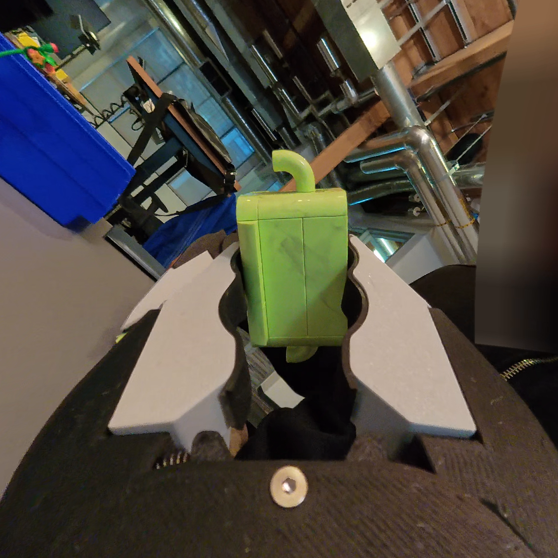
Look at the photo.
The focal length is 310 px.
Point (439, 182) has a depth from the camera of 256.9 centimetres.
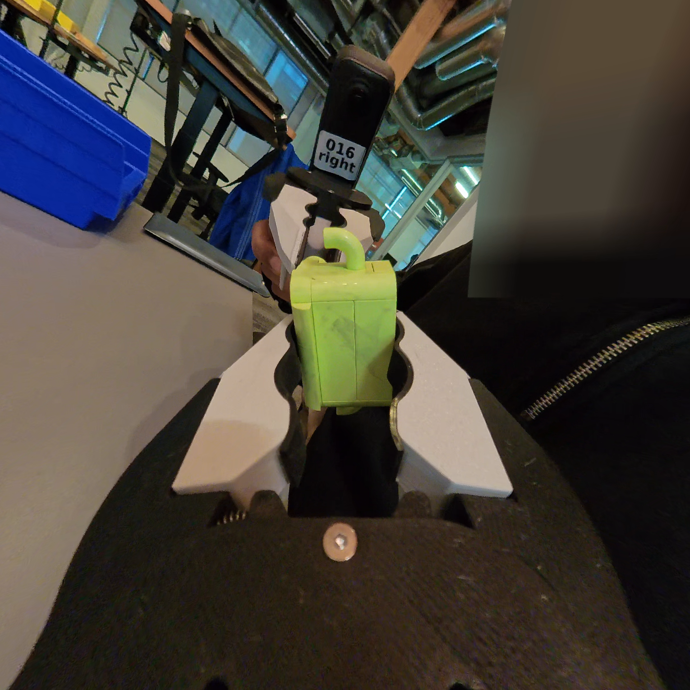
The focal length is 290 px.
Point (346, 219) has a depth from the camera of 19.8 centimetres.
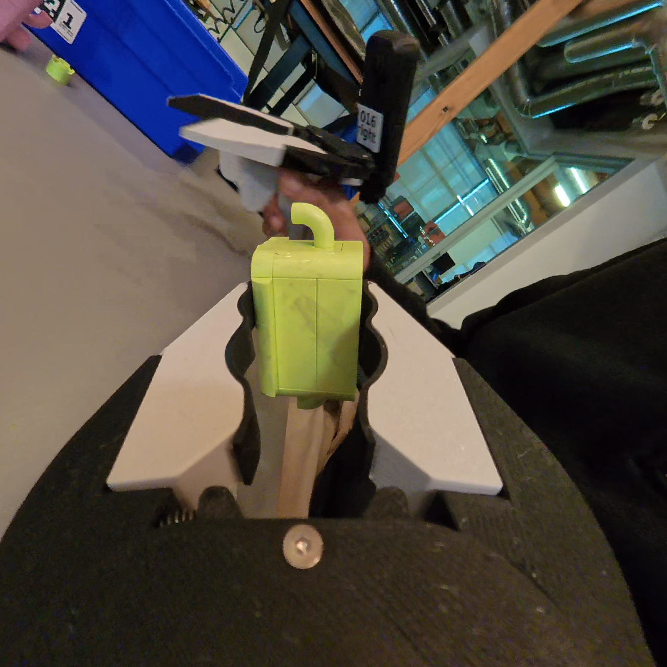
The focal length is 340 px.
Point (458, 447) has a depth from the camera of 7.3 centimetres.
